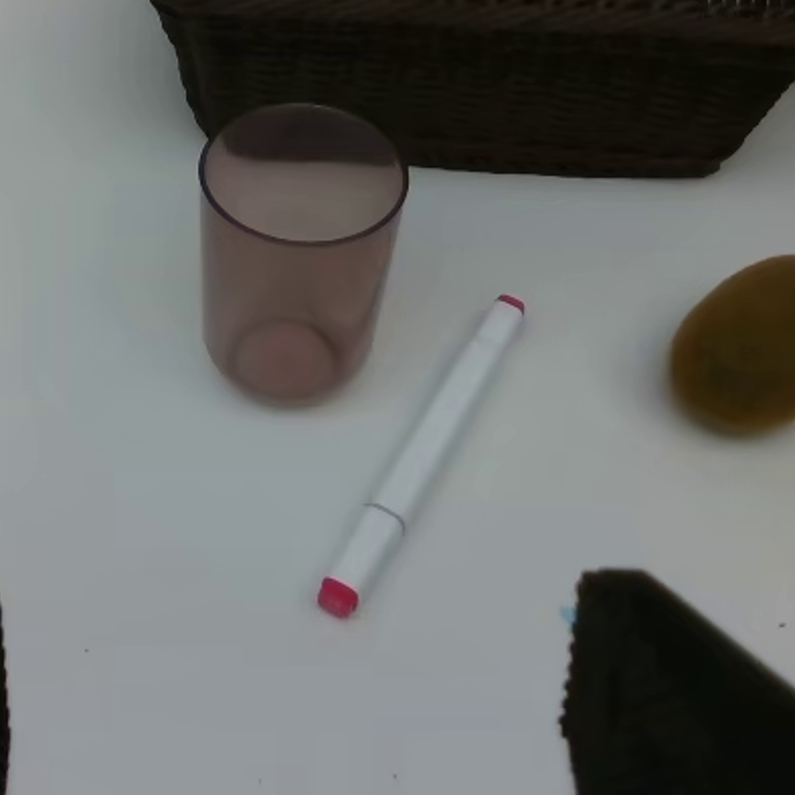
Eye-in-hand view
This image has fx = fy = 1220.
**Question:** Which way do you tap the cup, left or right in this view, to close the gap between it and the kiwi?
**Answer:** right

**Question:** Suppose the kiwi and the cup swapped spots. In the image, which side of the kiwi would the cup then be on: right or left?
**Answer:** right

